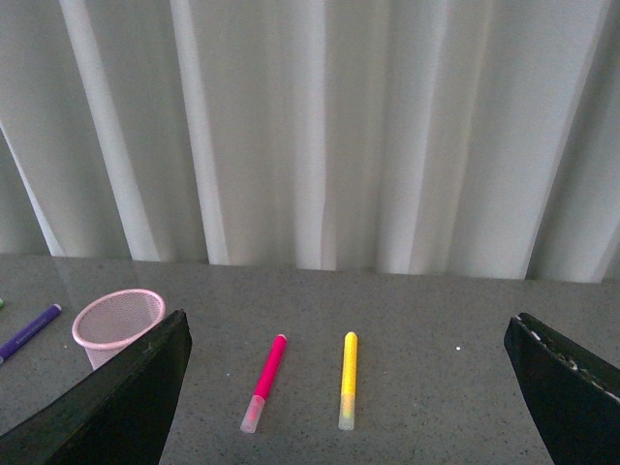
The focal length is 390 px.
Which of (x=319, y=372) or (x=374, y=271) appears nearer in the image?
(x=319, y=372)

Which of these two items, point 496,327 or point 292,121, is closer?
point 496,327

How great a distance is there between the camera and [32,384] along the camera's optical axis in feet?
1.479

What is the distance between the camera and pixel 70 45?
548 mm

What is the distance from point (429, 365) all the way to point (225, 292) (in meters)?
0.318

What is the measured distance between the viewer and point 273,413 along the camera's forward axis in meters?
0.409

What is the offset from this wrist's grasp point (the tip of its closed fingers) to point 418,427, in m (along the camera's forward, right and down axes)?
(0.291, 0.102, 0.172)

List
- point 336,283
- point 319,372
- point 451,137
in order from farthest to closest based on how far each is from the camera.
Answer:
1. point 336,283
2. point 451,137
3. point 319,372

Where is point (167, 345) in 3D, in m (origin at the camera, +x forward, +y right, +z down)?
(0.086, -0.032, 0.024)

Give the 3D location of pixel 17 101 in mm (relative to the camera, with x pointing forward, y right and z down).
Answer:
(568, -434, -202)

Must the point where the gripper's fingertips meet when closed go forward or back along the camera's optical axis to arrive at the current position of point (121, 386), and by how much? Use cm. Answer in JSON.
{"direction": "back", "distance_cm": 2.9}

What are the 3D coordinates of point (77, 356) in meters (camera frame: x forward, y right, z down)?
(0.486, -0.295, 0.152)

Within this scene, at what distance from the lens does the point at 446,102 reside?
517 mm

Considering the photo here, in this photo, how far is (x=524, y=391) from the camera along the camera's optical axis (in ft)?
0.300

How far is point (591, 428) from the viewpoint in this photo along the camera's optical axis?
72 mm

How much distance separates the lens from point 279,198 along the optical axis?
656 mm

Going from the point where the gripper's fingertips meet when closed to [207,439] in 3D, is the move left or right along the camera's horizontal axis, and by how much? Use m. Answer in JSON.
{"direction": "left", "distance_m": 0.110}

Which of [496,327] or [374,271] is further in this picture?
[374,271]

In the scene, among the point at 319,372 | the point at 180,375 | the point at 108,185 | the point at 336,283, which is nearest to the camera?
the point at 180,375

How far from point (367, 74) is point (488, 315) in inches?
15.00

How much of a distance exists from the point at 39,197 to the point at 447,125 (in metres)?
0.659

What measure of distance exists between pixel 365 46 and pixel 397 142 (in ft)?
0.456

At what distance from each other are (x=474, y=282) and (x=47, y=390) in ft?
1.970

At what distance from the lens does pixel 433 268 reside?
0.683m

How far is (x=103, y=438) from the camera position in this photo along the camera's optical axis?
67mm

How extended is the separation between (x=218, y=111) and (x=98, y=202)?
0.320 m

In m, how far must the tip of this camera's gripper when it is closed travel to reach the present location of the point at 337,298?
0.490
